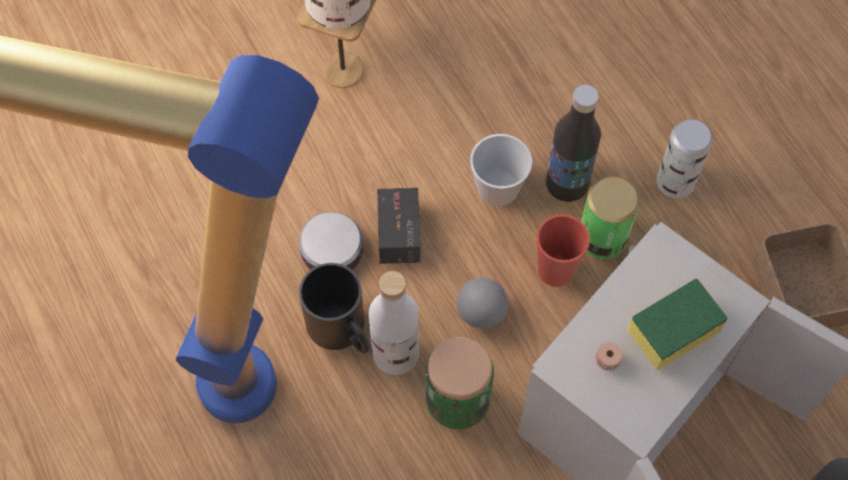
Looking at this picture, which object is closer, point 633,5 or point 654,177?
point 654,177

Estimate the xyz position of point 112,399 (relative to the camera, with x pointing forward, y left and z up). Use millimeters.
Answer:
(1708, 398, -204)

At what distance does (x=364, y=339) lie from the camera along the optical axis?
1657mm

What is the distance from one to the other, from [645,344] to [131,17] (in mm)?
941

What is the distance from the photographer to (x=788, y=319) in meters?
1.506

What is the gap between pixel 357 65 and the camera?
1.911m

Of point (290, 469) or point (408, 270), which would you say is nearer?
point (290, 469)

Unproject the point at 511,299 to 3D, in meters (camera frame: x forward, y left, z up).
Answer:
(1.767, -0.116, -0.079)

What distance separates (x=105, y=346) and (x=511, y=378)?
529 millimetres

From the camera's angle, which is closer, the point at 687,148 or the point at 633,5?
the point at 687,148

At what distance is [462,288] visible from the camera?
1722 millimetres

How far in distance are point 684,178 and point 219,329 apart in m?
0.684

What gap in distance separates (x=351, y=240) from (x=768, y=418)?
1.915 feet

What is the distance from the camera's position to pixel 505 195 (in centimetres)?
178.3

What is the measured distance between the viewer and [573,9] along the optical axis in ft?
6.436

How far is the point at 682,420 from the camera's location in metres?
1.683

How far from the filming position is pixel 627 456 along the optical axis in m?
1.462
